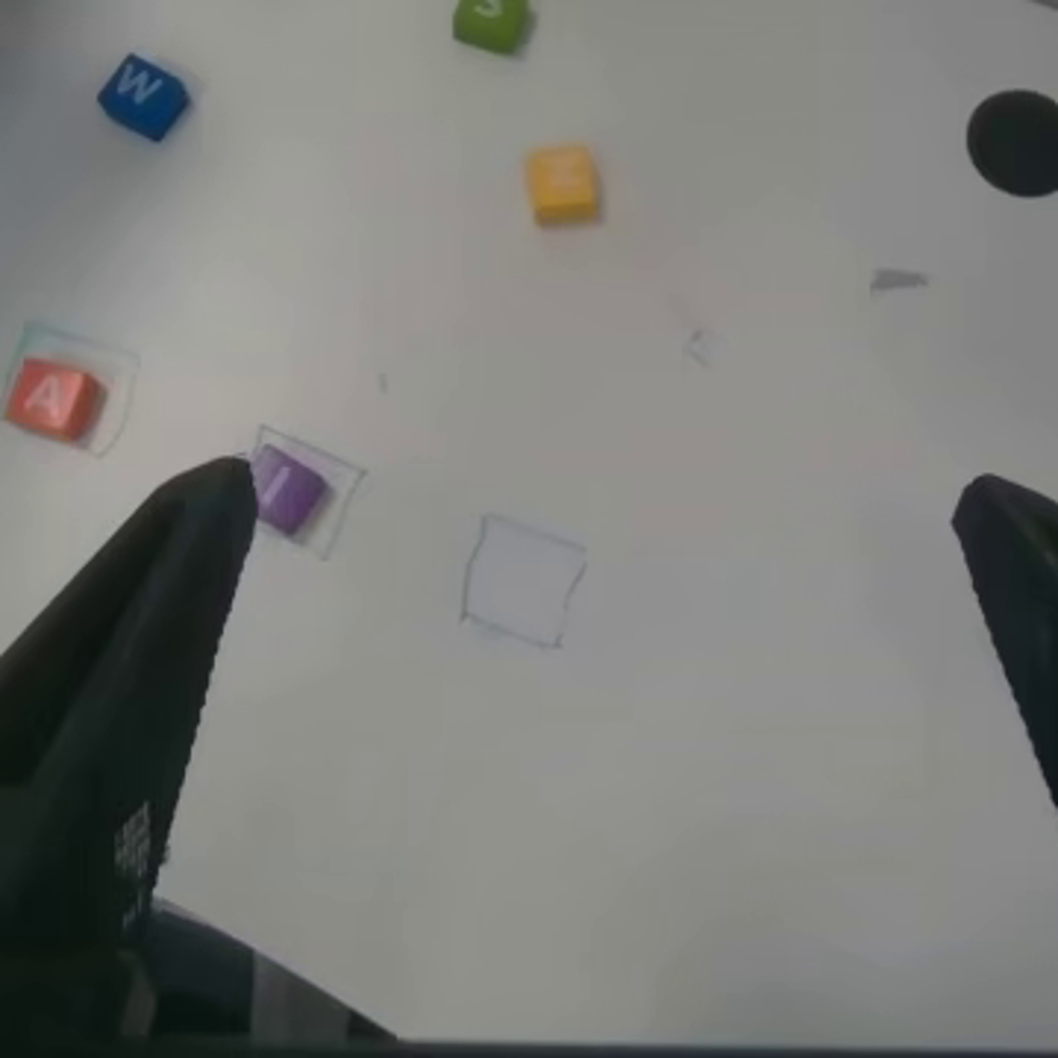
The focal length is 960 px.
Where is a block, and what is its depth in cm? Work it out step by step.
Pixel: (142, 98)
Endpoints: (112, 76), (176, 119)
Span in pixels = √((176 − 112)² + (119 − 76)²) = 77 px
Physical span ≈ 3.4 cm
Depth = focal length × physical span / span in pixels = 960 × 3.4 / 77 = 42.4 cm
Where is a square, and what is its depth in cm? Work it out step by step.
Pixel: (527, 568)
Endpoints: (468, 564), (571, 598)
Span in pixels = √((571 − 468)² + (598 − 564)²) = 108 px
Physical span ≈ 4.9 cm
Depth = focal length × physical span / span in pixels = 960 × 4.9 / 108 = 43.6 cm
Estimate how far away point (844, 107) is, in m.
0.480
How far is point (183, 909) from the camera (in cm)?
40.3
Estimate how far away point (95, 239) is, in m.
0.453
